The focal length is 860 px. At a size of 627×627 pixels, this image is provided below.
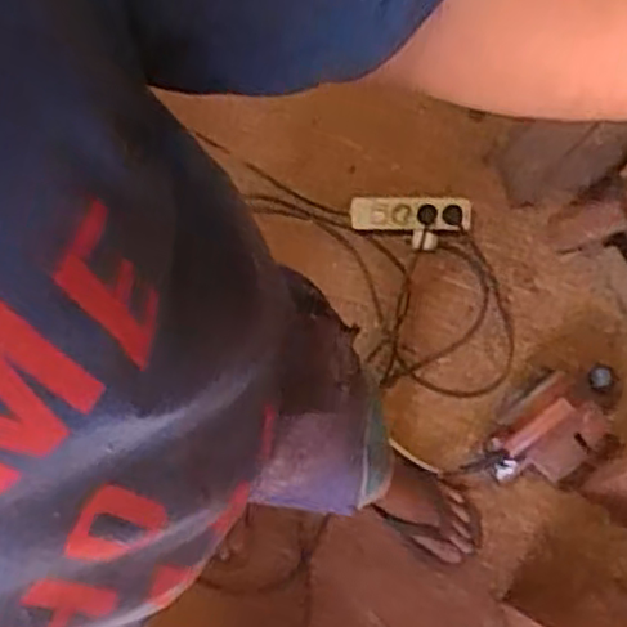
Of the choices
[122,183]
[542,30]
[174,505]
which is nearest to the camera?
[122,183]

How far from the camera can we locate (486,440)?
1401 millimetres

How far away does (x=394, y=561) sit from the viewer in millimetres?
1388

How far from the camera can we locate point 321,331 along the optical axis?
680 mm

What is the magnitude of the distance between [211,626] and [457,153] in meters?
0.916

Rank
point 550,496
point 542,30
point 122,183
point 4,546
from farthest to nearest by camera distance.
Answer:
point 550,496
point 542,30
point 4,546
point 122,183

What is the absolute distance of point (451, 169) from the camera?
1.573 metres

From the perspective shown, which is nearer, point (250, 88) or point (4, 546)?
point (4, 546)

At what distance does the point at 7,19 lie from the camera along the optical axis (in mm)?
228

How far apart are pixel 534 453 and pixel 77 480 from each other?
3.791ft

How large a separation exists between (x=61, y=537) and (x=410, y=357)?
1.146m

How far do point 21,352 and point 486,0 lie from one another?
242mm

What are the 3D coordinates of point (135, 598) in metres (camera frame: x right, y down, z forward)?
(-0.091, 0.146, 0.446)

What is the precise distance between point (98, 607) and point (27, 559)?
90 mm

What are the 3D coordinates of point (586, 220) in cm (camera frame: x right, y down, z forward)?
(47.1, -16.0, 146.0)

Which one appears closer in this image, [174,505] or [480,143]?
[174,505]

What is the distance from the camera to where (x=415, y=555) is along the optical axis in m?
1.389

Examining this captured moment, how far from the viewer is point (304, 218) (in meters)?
1.526

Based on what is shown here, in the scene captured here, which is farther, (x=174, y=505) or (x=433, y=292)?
(x=433, y=292)

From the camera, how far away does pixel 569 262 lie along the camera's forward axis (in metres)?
1.500

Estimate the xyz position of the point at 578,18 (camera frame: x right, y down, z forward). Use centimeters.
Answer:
(10.9, -12.1, 34.8)

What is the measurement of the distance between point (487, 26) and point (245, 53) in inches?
4.26

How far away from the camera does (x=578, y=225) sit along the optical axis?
1.467 m
